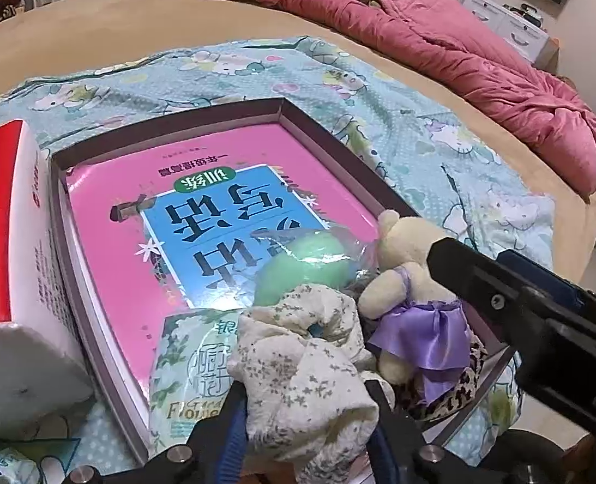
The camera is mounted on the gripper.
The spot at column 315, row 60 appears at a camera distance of 0.509 m.
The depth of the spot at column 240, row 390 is 0.101 m.
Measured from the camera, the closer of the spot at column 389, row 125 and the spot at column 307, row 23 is the spot at column 389, row 125.
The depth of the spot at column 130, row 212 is 0.216 m.
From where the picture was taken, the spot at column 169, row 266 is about 0.195 m away.
